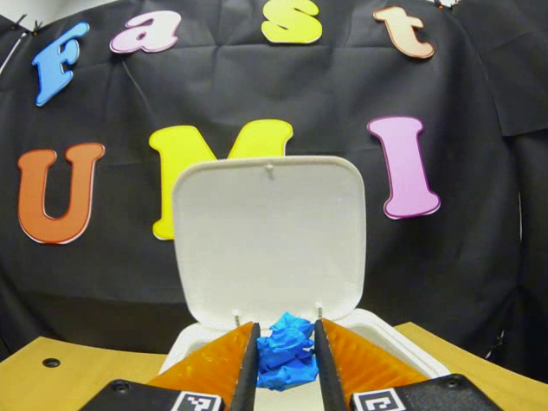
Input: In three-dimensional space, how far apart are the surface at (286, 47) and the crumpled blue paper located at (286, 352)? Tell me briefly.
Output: Roughly 81.9 cm.
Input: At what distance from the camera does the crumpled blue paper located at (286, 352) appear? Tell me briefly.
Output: 12.2 cm or so.
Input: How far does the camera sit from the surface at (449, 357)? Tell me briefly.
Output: About 41.3 cm.
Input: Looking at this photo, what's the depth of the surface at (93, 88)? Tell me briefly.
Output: Close to 57.0 cm.
